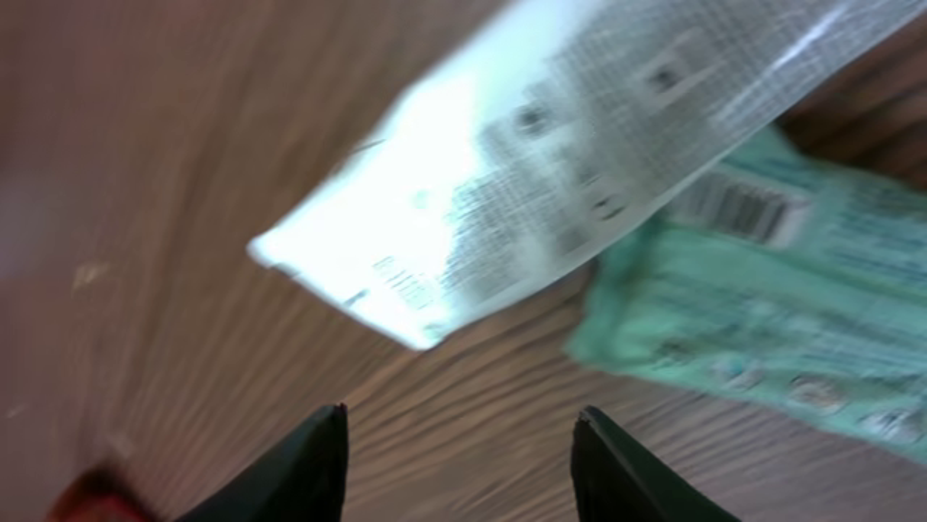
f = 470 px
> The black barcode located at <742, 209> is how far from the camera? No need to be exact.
About 0.11 m.
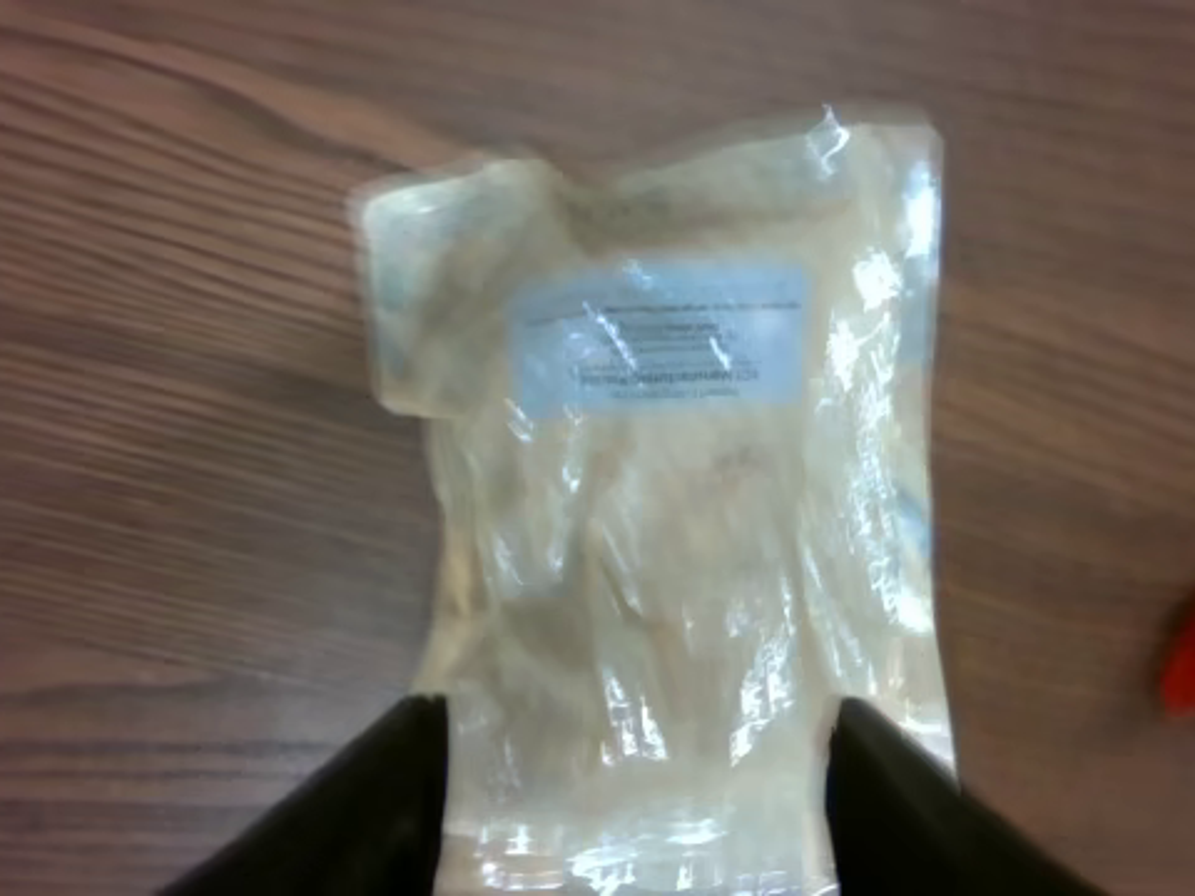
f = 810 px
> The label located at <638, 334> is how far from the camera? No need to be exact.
About 0.21 m.
